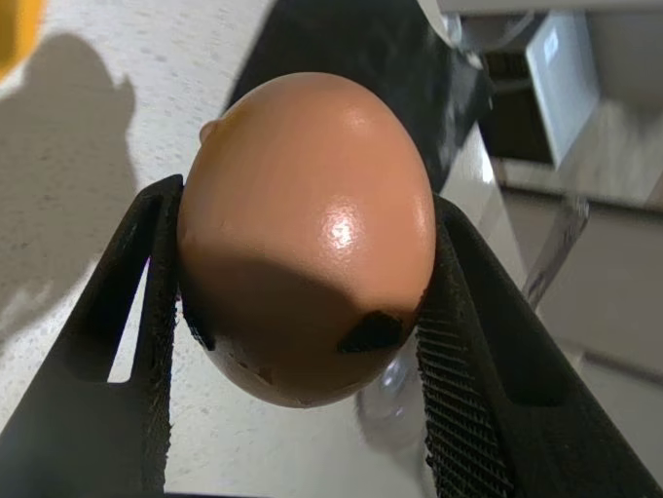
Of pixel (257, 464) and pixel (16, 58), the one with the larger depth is pixel (257, 464).
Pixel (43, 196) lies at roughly 28.6 centimetres from the camera.
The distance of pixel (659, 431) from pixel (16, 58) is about 64.2 centimetres.
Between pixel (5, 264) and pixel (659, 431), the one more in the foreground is pixel (5, 264).
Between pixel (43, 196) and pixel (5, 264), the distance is 3.7 centimetres.
